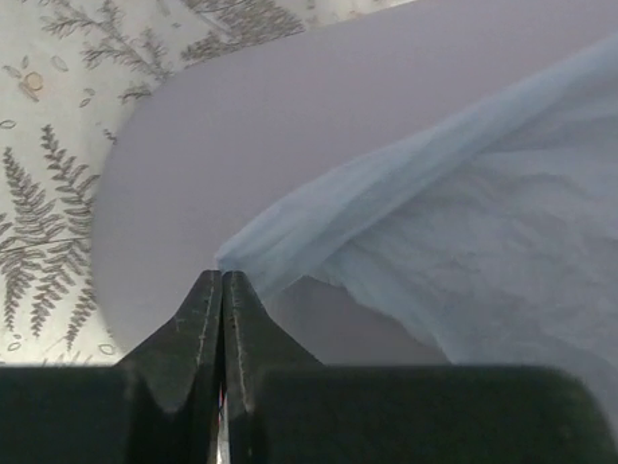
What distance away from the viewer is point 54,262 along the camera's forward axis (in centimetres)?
24.5

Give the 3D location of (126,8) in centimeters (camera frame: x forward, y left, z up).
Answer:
(25.4, 8.4, 10.4)

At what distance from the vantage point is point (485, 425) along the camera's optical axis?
34 millimetres

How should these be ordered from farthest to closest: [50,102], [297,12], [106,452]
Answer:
[297,12]
[50,102]
[106,452]

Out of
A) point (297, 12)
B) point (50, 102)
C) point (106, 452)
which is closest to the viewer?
point (106, 452)

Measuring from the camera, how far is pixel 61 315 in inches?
9.90

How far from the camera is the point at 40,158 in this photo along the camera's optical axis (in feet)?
0.768

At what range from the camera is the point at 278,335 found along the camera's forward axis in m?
0.098

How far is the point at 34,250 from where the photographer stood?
9.36 inches

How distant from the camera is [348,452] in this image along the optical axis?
0.032 metres

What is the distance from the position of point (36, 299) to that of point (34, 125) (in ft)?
0.248

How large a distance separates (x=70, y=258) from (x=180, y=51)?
11.5 cm

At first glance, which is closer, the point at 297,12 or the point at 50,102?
the point at 50,102

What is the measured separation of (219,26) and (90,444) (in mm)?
293

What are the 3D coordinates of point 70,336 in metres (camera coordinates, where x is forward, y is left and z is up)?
(0.256, 0.110, -0.048)

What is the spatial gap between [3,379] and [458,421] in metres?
0.026

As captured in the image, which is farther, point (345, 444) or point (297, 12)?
point (297, 12)

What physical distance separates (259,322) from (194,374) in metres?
0.027

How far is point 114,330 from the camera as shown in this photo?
0.871ft

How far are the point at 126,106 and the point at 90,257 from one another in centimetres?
7.3

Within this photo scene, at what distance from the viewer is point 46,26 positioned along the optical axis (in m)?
0.227

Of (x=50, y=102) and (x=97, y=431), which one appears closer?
(x=97, y=431)

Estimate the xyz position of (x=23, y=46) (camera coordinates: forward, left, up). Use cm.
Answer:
(22.1, 11.8, 7.7)
